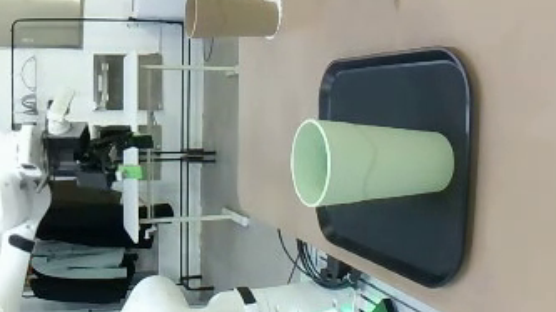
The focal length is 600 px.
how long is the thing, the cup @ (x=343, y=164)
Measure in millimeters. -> It comes to about 175 mm.
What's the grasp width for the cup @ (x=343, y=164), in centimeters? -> The cup @ (x=343, y=164): about 7.4 cm.
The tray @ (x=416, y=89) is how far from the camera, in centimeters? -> Roughly 66.0 cm from the viewpoint.
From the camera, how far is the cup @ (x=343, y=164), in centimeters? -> Roughly 55.1 cm.
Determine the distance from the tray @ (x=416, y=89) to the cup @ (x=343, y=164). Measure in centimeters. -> It's about 18.7 cm.
